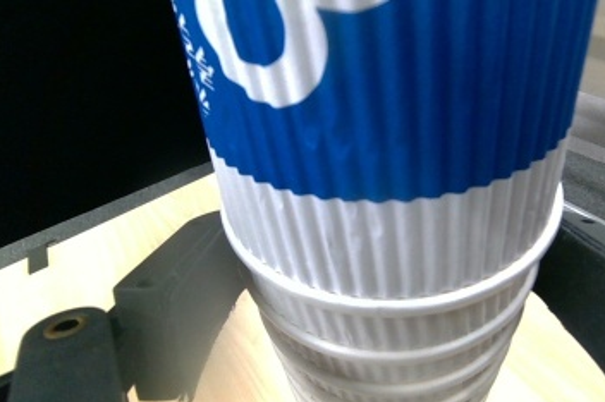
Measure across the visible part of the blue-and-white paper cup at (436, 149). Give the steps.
Physical span ≈ 5.3 cm
Opposite edges: (210, 149), (562, 149)
Apparent span = 562 - 210 = 352 px
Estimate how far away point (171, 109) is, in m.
0.861
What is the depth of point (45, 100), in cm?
74.6
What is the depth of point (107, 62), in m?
0.752
